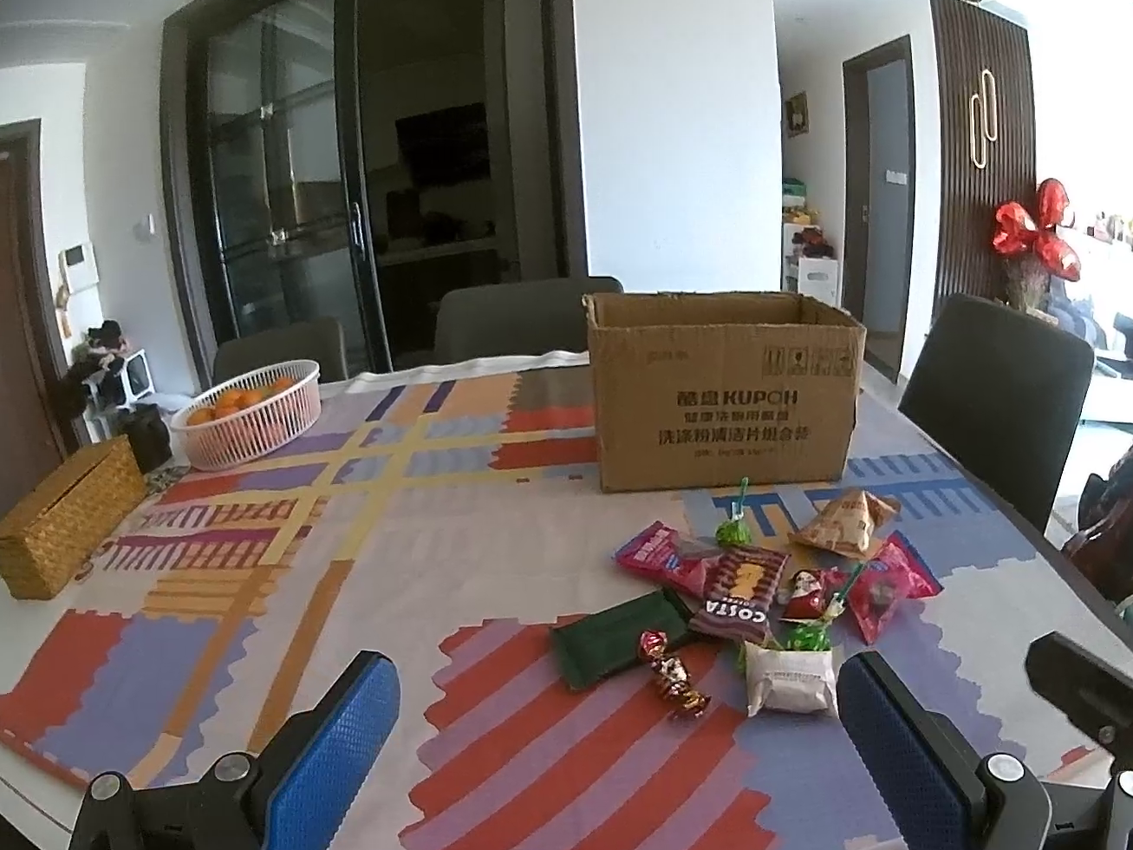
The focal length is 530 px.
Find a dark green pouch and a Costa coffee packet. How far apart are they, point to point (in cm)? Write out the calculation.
Dark green pouch: at (592, 648), depth: about 31.2 cm
Costa coffee packet: at (742, 585), depth: about 33.6 cm
Offset across the image: about 10.2 cm
Depth offset = 33.6 - 31.2 = 2.4 cm
Distance = sqrt(offset across the image^2 + depth offset^2) = sqrt(10.2^2 + 2.4^2) = 10.5 cm
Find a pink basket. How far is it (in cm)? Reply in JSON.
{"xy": [222, 444], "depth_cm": 56.5}
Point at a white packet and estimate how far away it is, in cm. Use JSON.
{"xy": [780, 679], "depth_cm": 26.1}
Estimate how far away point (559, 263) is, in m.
1.540
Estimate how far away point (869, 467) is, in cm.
49.7
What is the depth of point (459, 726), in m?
0.273
